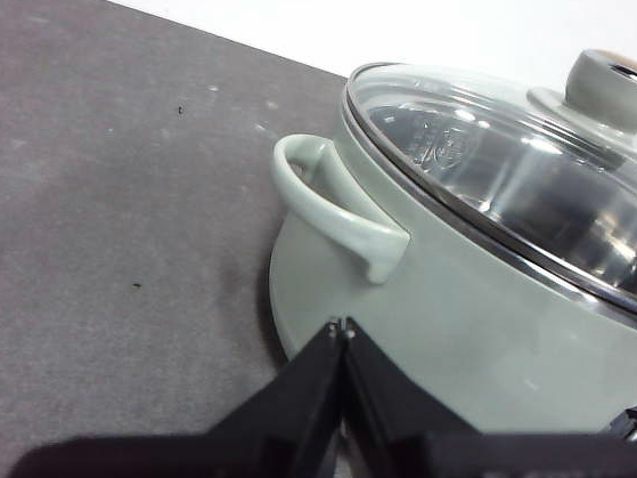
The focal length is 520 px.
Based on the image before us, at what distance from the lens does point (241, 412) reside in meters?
0.087

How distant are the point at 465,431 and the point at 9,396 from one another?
0.206 m

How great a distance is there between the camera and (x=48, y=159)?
0.355 metres

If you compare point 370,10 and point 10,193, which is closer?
point 10,193

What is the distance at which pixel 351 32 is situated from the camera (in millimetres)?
734

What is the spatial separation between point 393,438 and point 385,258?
0.351 feet

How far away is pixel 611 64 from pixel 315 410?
0.210m

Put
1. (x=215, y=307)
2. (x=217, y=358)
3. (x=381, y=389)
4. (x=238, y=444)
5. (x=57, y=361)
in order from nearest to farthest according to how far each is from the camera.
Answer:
1. (x=238, y=444)
2. (x=381, y=389)
3. (x=57, y=361)
4. (x=217, y=358)
5. (x=215, y=307)

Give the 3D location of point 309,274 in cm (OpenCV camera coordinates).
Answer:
(-0.4, 1.5, 22.1)

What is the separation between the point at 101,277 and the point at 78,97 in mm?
219

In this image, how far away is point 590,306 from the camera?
0.156m

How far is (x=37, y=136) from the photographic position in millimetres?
372

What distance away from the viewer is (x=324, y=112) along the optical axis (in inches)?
24.13

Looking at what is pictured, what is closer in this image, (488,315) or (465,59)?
(488,315)

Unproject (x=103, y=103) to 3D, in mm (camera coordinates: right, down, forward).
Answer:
(-181, -114, 443)

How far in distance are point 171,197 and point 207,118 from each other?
5.92 inches

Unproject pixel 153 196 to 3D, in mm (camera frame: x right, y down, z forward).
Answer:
(-113, -29, 360)

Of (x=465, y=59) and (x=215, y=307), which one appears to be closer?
(x=215, y=307)

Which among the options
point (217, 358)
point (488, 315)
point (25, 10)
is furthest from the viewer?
point (25, 10)

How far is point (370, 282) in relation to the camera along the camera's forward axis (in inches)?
7.58

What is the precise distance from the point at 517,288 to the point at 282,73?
0.573 metres

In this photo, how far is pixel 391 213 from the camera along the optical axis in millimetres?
182

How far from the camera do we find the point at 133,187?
1.185 feet
